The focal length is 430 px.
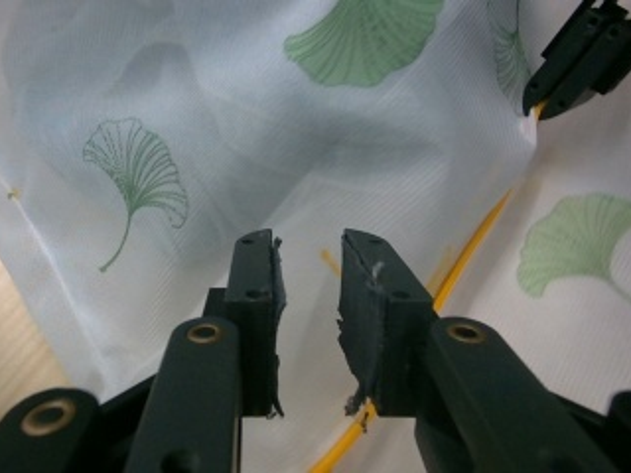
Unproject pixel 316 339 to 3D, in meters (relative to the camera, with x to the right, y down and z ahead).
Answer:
(0.000, 0.042, 0.173)

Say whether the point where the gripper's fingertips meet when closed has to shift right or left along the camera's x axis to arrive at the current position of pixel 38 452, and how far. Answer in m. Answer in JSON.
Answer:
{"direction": "left", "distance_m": 0.031}

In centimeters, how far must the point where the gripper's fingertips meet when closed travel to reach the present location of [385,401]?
4.4

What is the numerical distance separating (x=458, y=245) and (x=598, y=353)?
0.061 metres

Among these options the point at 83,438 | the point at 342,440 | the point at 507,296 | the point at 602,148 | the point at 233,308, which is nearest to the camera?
the point at 83,438

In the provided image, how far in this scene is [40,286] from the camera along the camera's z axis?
19.8 centimetres

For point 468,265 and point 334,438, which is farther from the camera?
point 468,265

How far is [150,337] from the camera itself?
0.178m

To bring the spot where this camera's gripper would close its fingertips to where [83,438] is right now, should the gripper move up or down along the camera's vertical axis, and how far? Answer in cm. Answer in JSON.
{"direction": "down", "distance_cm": 1.8}

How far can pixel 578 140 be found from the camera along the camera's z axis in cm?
21.5

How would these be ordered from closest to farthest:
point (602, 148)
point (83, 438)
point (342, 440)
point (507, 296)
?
1. point (83, 438)
2. point (342, 440)
3. point (507, 296)
4. point (602, 148)

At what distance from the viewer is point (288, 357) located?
172mm

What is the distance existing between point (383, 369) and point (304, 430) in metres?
0.094

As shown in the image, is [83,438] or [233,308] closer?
[83,438]

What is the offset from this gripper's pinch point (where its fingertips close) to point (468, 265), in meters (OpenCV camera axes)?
(0.065, 0.004, 0.072)

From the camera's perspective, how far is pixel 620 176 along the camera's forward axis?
0.662 feet

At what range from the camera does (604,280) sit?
0.177m

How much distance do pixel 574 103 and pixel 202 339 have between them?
0.179 metres

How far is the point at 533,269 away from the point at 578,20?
0.094 meters

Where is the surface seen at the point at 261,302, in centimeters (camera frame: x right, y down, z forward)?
(-1.0, 1.2, 7.6)

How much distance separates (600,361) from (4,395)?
0.785 feet

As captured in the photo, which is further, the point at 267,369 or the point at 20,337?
the point at 20,337

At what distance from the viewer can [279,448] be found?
0.505 ft

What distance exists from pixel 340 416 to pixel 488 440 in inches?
4.61

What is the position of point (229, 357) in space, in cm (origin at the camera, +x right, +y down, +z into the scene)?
(-1.3, 1.8, 6.3)

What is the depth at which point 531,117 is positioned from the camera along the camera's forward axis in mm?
184

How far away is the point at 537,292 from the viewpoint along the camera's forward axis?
17.7cm
